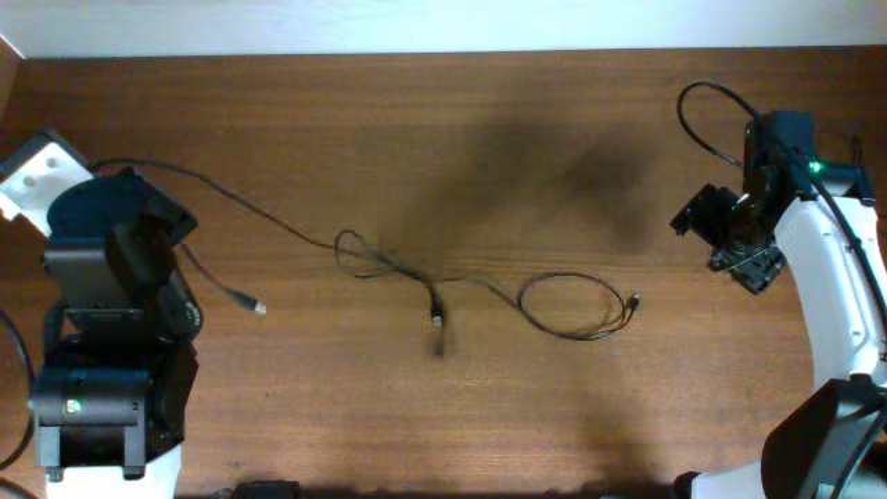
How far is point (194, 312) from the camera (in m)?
0.450
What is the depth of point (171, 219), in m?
0.515
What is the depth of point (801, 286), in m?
0.526
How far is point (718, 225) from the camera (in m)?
0.719
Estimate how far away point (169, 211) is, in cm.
51.0
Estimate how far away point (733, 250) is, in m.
0.705
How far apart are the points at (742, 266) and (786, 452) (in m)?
0.293
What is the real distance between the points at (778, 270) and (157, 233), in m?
0.661
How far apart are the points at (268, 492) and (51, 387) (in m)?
0.370
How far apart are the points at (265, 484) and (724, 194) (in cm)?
62.2
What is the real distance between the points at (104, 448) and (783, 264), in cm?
71.1
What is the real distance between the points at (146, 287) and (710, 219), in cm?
59.8
